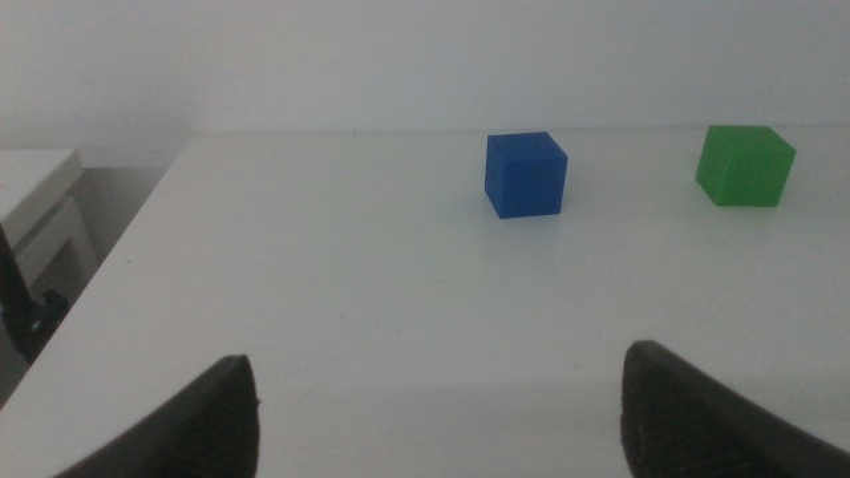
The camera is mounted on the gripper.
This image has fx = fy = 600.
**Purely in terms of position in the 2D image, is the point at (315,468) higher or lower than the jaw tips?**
Lower.

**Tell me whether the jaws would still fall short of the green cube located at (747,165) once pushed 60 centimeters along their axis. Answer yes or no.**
No.

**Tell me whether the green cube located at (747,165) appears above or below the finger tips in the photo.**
Above.

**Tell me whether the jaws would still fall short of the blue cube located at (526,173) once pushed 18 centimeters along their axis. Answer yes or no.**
Yes.

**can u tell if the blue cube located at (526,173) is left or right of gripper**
Right.

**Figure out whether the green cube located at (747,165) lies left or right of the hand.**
Right.

